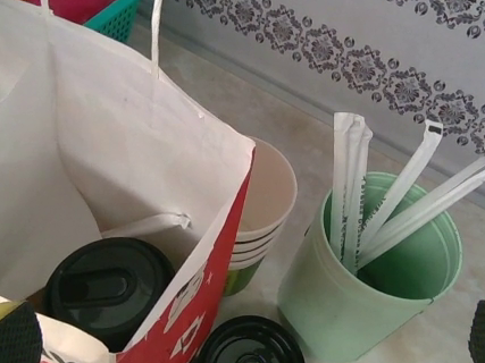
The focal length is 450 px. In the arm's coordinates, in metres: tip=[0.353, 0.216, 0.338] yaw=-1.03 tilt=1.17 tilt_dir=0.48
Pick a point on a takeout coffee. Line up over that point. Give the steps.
Takeout coffee: pixel (109, 288)
Going straight down, the gripper lands: below the image
Error right in the image: about -0.069 m
Error up in the image: about 0.091 m
Image right, in the arm's axes = (cos(yaw), sin(yaw)) = (cos(-1.03), sin(-1.03)) = (0.515, -0.857)
Image up, in the arm's axes = (-sin(yaw), cos(yaw)) = (0.857, 0.515)
Move = error right * image right + error up * image up = -0.069 * (0.515, -0.857) + 0.091 * (0.857, 0.515) = (0.042, 0.106) m
Goal = tip + move = (0.353, 0.216) + (0.042, 0.106) = (0.395, 0.322) m
Distance to move = sqrt(0.042^2 + 0.106^2) = 0.114 m
Already lined up (within 0.02 m)? 0.114 >= 0.02, so no
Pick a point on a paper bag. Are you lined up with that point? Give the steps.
Paper bag: pixel (152, 162)
Going straight down, the gripper lands: below the image
Error right in the image: about -0.047 m
Error up in the image: about 0.151 m
Image right, in the arm's axes = (cos(yaw), sin(yaw)) = (cos(-1.03), sin(-1.03)) = (0.515, -0.857)
Image up, in the arm's axes = (-sin(yaw), cos(yaw)) = (0.857, 0.515)
Move = error right * image right + error up * image up = -0.047 * (0.515, -0.857) + 0.151 * (0.857, 0.515) = (0.105, 0.118) m
Goal = tip + move = (0.353, 0.216) + (0.105, 0.118) = (0.458, 0.334) m
Distance to move = sqrt(0.105^2 + 0.118^2) = 0.158 m
Lined up (within 0.02 m)? 0.158 >= 0.02, so no
